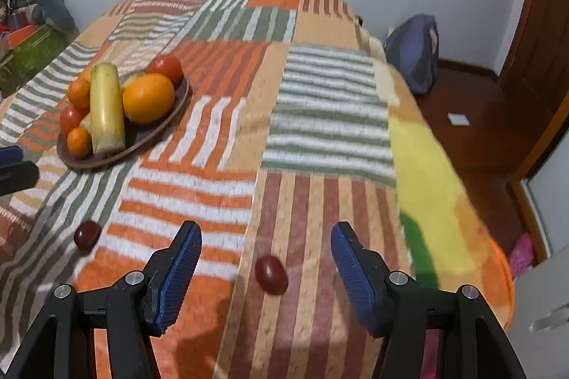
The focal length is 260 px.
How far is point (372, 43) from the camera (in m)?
0.47
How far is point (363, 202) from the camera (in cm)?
20.1
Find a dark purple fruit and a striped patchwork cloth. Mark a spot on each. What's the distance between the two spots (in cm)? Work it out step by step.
Dark purple fruit: at (271, 273), depth ≈ 16.0 cm
Striped patchwork cloth: at (298, 132), depth ≈ 26.2 cm
Offset in the image plane ≈ 10.7 cm
Depth offset = 26.2 - 16.0 = 10.2 cm
Distance = √(offset in the image plane² + depth offset²) = √(10.7² + 10.2²) = 14.8 cm
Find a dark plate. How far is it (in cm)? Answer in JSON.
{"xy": [142, 142], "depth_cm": 23.9}
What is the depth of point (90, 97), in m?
0.23
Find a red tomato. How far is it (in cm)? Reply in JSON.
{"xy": [165, 64], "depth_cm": 29.2}
